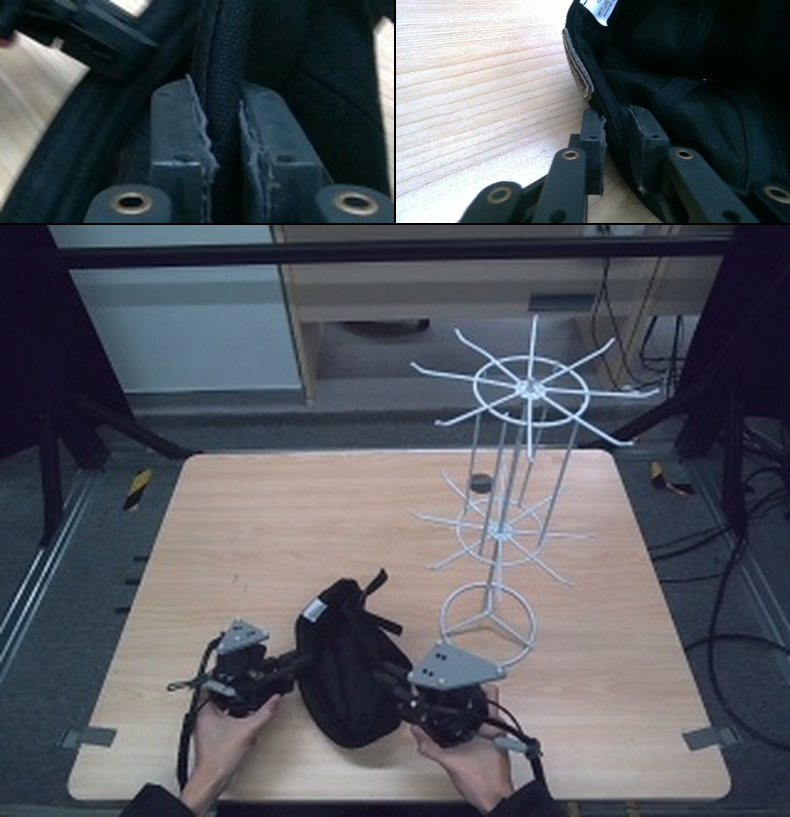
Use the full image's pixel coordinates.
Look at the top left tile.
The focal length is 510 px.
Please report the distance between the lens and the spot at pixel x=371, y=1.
About 5.8 inches
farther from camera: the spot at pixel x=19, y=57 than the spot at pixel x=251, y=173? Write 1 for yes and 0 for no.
1
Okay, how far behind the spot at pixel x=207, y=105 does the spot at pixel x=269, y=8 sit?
About 1.0 inches
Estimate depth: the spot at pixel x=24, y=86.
About 10.5 inches
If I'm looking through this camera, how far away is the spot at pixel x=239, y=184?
About 3.6 inches
